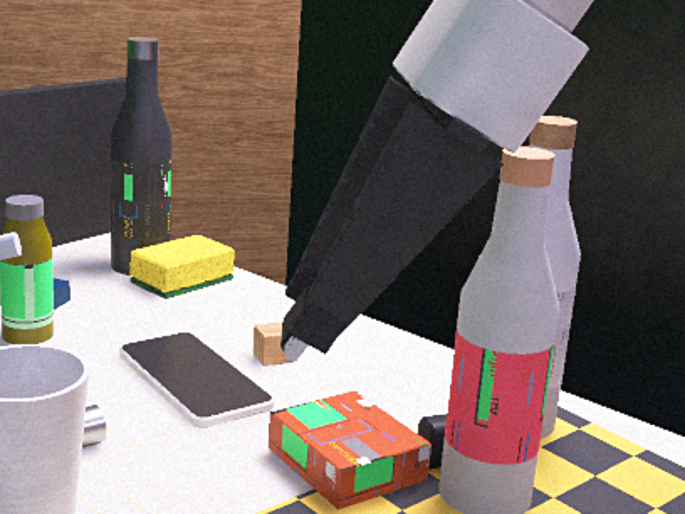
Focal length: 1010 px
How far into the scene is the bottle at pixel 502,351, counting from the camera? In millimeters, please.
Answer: 613mm
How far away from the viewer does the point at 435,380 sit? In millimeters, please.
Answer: 835mm
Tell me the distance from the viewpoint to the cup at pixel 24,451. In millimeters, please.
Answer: 530mm
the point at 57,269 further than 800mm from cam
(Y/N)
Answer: Y
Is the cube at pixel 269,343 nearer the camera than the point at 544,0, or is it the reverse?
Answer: The point at 544,0
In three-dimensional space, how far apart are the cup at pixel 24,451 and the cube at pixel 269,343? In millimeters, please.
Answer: 319mm
